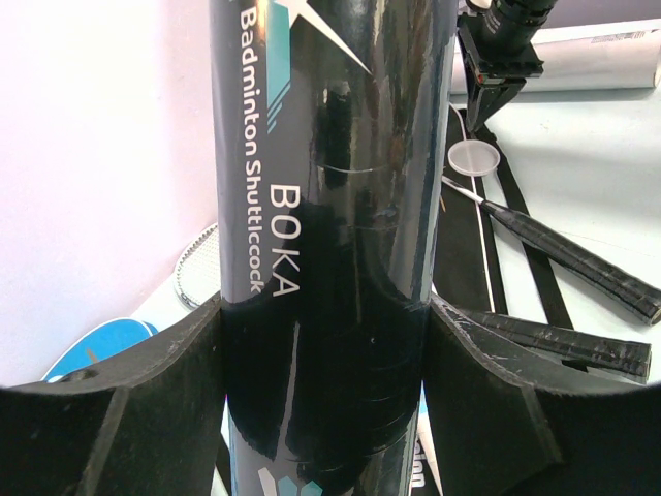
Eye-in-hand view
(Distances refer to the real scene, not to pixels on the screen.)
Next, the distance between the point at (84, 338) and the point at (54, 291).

85 mm

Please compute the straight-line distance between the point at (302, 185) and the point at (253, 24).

35 mm

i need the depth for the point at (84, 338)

628 mm

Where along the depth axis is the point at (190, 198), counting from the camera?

697 mm

